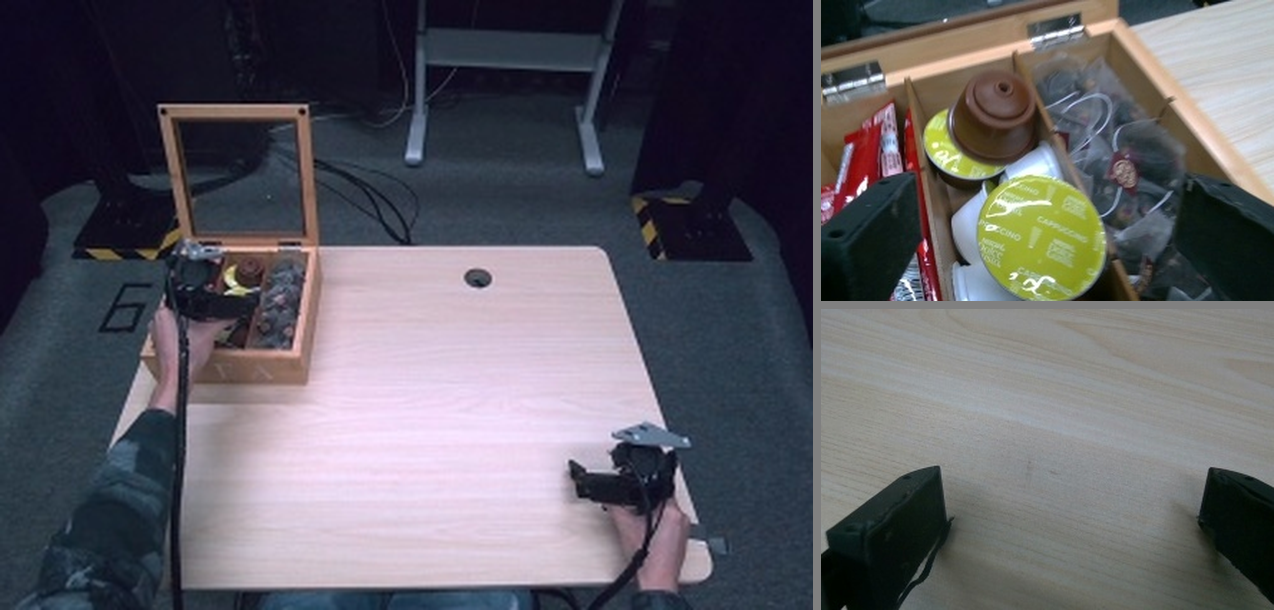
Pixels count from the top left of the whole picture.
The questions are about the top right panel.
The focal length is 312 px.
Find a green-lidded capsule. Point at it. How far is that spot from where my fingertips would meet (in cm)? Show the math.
Where the fingertips would meet: at (1046, 192), depth ≈ 11.4 cm
Green-lidded capsule: at (1042, 238), depth ≈ 12.3 cm
Forward = object depth - fingertip depth = 12.3 - 11.4 = 0.9 cm
Right of the fingertips ≈ -0.1 cm
Down from the fingertips ≈ 1.9 cm
Distance = √(forward² + right² + down²) = √(0.9² + (-0.1)² + 1.9²) = 2.1 cm
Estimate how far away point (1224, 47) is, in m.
0.304
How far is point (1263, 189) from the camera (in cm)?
14.0
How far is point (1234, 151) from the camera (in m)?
0.151
